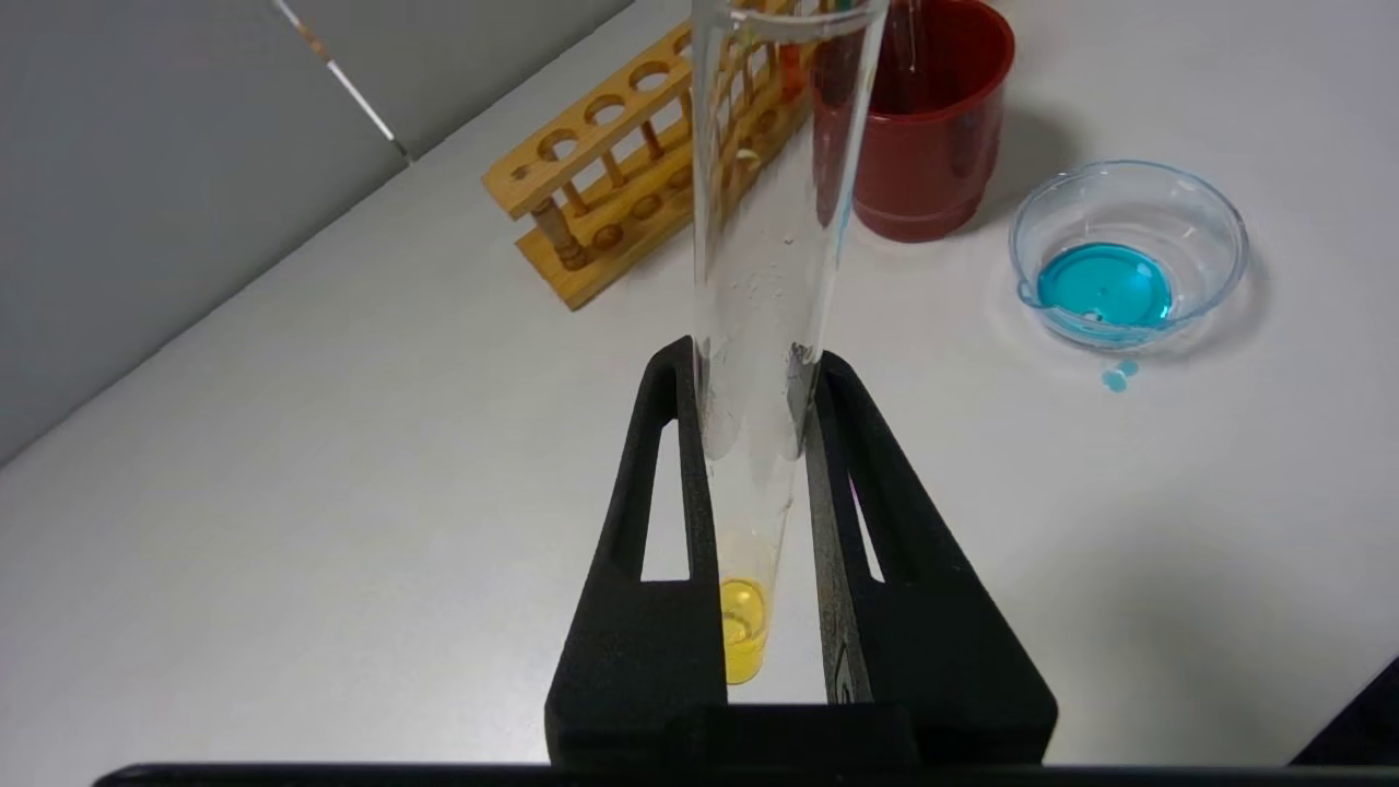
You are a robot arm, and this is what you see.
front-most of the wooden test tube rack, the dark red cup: The dark red cup.
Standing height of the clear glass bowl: 1.0 in.
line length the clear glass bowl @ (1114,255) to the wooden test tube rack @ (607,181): 11.1 in.
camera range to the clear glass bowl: 13.3 in.
